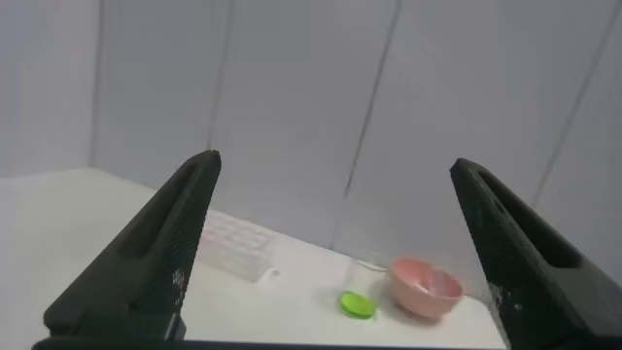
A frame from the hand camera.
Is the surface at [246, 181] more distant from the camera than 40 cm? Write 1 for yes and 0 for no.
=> 1
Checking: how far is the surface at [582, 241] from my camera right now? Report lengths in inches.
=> about 26.5 in
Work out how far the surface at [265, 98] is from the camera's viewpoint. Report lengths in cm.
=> about 79.5 cm
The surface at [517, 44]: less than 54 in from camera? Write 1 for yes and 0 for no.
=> 1
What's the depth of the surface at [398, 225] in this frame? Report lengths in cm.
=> about 77.1 cm
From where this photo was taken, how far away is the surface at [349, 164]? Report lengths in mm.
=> about 775 mm
